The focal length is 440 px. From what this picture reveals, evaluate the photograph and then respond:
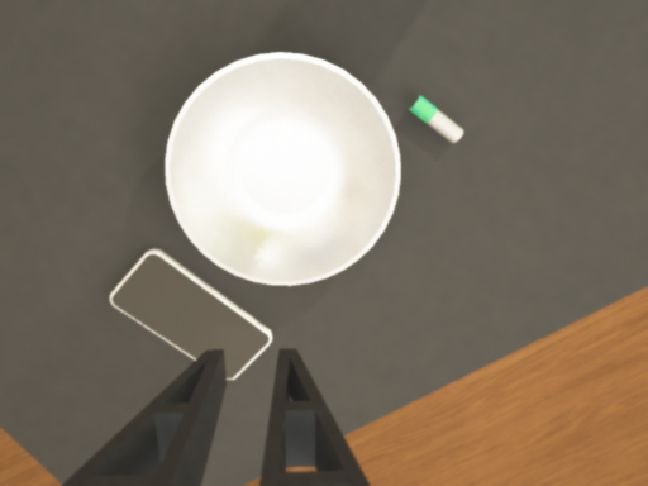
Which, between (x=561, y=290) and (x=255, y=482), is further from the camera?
(x=255, y=482)

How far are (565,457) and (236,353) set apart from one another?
4.865ft

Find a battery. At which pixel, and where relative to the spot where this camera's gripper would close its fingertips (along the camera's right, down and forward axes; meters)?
(436, 119), offset (0.114, -0.139, 0.246)

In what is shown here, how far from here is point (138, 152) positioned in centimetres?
37.3

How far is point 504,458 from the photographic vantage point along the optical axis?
144.4 cm

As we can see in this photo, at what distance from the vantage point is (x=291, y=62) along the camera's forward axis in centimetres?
32.6

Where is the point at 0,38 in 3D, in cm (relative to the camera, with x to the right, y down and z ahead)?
(-24.4, -15.4, 33.5)

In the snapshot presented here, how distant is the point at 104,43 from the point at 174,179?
0.383ft

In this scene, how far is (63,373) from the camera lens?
1.437ft

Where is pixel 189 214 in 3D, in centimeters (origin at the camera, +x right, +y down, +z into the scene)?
(-11.0, -2.3, 36.1)

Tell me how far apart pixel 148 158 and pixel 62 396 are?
26.3 cm

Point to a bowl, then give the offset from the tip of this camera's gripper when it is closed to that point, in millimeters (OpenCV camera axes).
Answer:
(282, 168), offset (-15, -99, 259)

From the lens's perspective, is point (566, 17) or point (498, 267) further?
point (498, 267)

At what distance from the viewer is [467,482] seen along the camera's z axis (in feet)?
4.808

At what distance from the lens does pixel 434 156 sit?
1.304ft

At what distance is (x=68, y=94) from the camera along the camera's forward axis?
1.157 ft

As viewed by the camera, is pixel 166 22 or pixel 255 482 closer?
pixel 166 22

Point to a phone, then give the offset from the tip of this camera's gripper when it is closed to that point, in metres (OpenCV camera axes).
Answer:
[189, 311], offset (-0.107, 0.030, 0.292)

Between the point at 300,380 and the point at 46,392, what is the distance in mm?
447

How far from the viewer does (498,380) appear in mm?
1331
